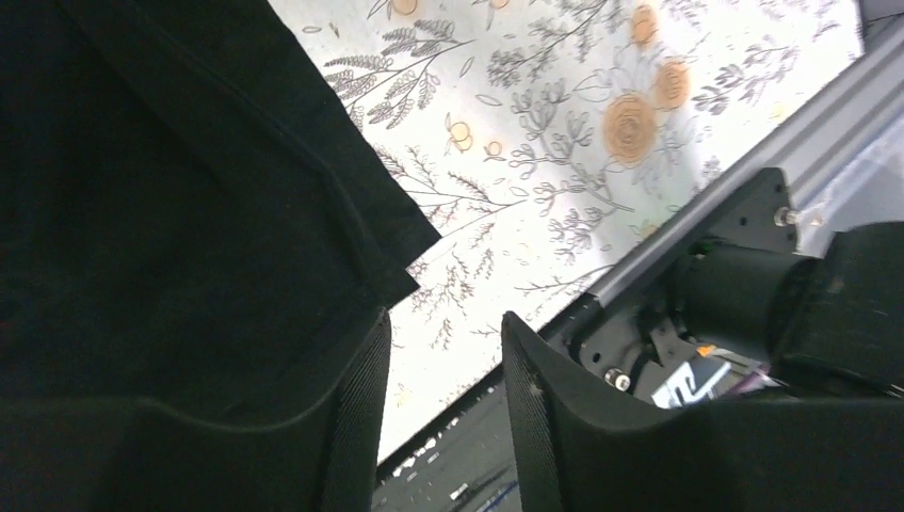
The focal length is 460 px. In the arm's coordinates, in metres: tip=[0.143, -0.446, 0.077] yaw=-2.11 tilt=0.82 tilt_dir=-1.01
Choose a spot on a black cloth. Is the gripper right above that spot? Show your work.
Black cloth: pixel (211, 219)
Going straight down, the gripper lands at: (385, 281)
Error right in the image: about -0.068 m
Error up in the image: about 0.030 m
Image right, in the arm's axes = (cos(yaw), sin(yaw)) = (cos(-2.11), sin(-2.11)) = (-0.513, -0.858)
Image up, in the arm's axes = (-sin(yaw), cos(yaw)) = (0.858, -0.513)
Move = error right * image right + error up * image up = -0.068 * (-0.513, -0.858) + 0.030 * (0.858, -0.513) = (0.061, 0.043) m
Goal = tip + move = (0.143, -0.446) + (0.061, 0.043) = (0.204, -0.403) m
Distance to move = sqrt(0.061^2 + 0.043^2) = 0.075 m
Lined up (within 0.02 m)? 0.075 >= 0.02, so no
